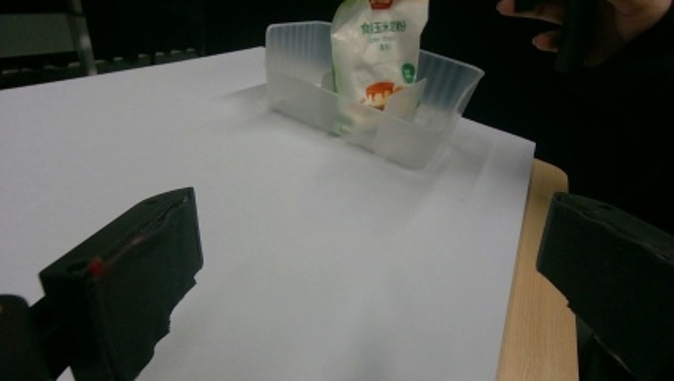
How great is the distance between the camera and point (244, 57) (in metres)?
0.583

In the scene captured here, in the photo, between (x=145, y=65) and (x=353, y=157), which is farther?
(x=145, y=65)

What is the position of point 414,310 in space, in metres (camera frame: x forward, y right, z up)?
(0.221, 0.049, -0.077)

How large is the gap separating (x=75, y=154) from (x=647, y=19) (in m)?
0.487

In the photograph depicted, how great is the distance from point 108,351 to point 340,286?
0.178 meters

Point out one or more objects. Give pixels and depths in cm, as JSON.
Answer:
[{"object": "tub", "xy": [398, 132], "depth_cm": 35.2}]

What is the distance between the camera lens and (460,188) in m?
0.359

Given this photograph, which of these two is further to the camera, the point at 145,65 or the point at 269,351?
the point at 145,65

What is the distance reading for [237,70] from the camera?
52.4 cm

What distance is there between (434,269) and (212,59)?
1.579 feet

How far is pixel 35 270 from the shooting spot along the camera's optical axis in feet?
0.638

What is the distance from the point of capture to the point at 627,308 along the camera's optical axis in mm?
65

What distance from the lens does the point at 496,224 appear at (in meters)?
0.317

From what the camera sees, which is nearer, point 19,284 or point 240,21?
point 19,284

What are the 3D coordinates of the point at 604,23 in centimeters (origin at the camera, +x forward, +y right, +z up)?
(30.4, 23.8, 14.9)

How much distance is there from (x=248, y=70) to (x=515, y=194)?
414 mm

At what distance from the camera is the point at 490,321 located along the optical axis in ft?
0.735

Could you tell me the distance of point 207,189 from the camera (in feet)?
0.926
